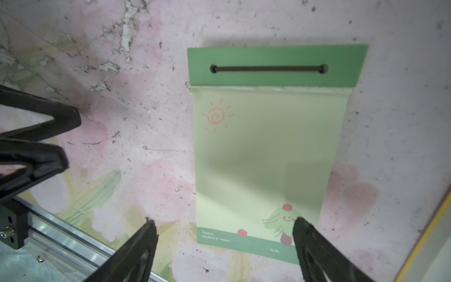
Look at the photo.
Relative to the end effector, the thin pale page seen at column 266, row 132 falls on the right.
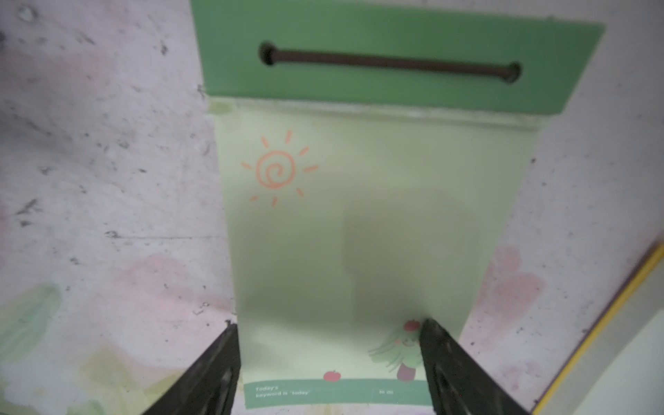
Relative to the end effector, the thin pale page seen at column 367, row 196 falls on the right.
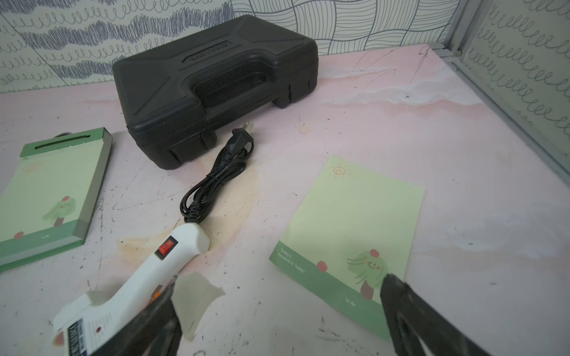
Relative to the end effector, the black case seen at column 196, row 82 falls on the left.
